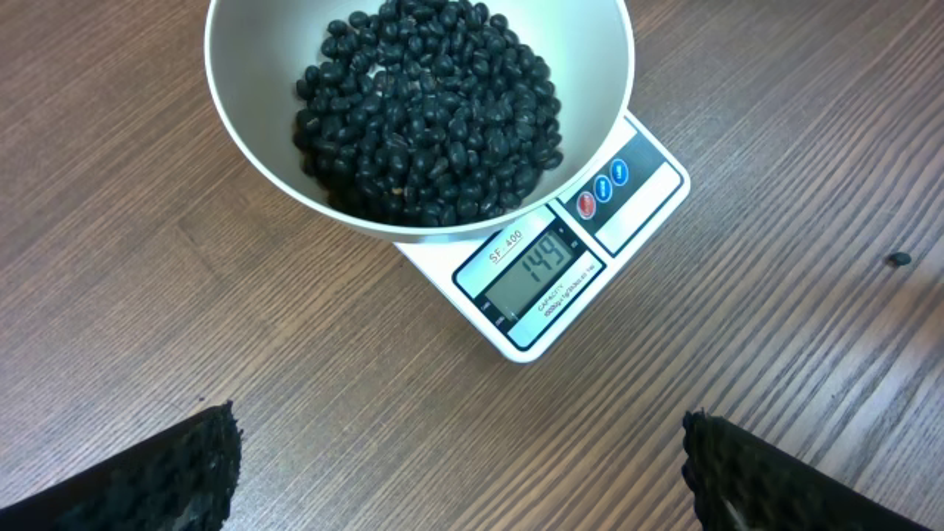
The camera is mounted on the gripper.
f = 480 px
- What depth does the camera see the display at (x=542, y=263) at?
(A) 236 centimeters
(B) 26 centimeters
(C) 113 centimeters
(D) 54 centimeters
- (B) 26 centimeters
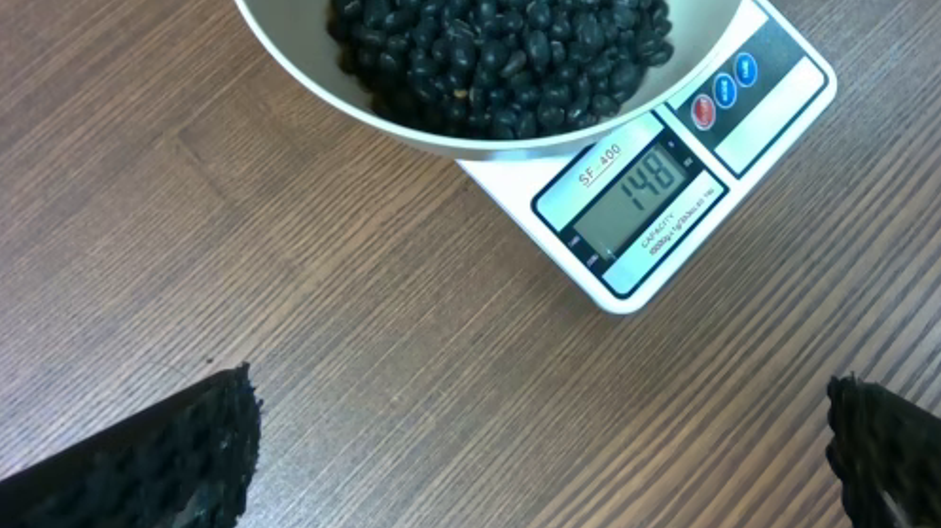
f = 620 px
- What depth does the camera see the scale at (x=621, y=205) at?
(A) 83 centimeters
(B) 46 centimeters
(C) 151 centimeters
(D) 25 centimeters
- (D) 25 centimeters
